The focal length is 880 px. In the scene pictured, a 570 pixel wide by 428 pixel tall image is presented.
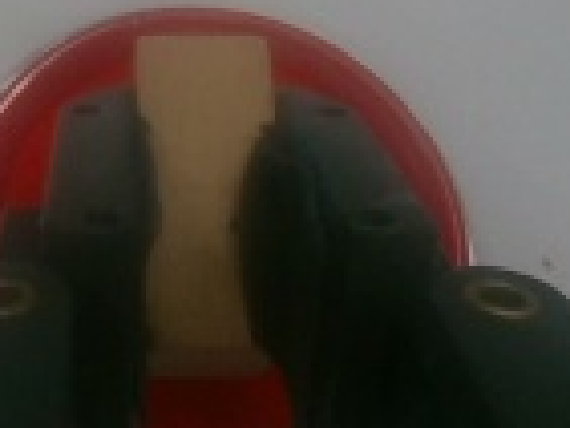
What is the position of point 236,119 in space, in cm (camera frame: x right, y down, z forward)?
(-0.6, -1.1, 9.7)

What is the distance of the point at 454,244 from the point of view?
12.1 centimetres

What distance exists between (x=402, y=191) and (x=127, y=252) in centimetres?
2.6

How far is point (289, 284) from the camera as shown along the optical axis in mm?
87

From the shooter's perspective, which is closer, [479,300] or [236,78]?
[479,300]

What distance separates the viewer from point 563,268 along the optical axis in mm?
159

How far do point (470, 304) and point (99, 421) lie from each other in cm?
3.3

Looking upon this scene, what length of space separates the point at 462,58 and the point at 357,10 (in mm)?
21

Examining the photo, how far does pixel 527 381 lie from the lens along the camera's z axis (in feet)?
0.220

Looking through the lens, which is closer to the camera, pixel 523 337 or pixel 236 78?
pixel 523 337

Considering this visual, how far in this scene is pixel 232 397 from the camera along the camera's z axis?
0.396 ft

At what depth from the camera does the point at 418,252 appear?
0.259ft

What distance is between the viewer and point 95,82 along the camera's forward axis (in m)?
0.133

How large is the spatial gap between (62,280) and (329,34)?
104 millimetres

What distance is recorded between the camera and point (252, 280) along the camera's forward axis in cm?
9.3

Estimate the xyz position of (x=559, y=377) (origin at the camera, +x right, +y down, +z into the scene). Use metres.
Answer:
(0.019, 0.011, 0.068)
